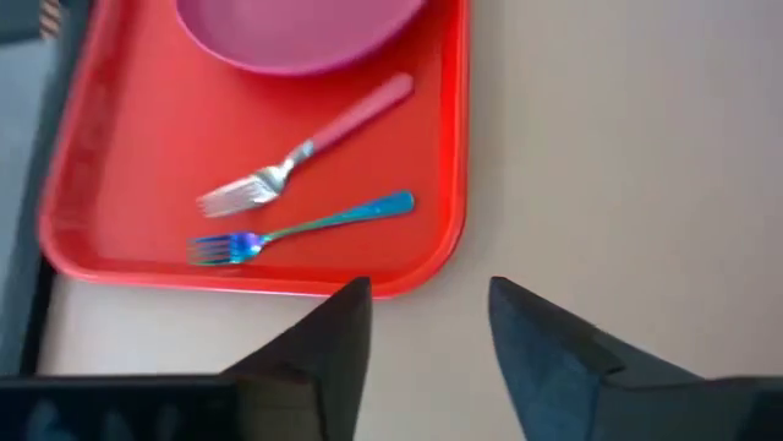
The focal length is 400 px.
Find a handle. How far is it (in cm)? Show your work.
Position in the image: (387, 96)
Edge pixels: (313, 149), (411, 77)
Size in the image = √((411 − 313)² + (149 − 77)²) = 122 px
Actual size ≈ 10.0 cm
Distance from the camera = focal length × actual size ÷ size in the image = 400 × 10.0 ÷ 122 = 32.8 cm
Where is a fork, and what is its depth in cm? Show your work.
Position in the image: (233, 249)
Edge pixels: (189, 258), (414, 205)
Size in the image = √((414 − 189)² + (258 − 205)²) = 231 px
Actual size ≈ 18.9 cm
Distance from the camera = focal length × actual size ÷ size in the image = 400 × 18.9 ÷ 231 = 32.7 cm
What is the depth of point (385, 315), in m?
0.295
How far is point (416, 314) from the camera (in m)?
0.292
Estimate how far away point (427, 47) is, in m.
0.335
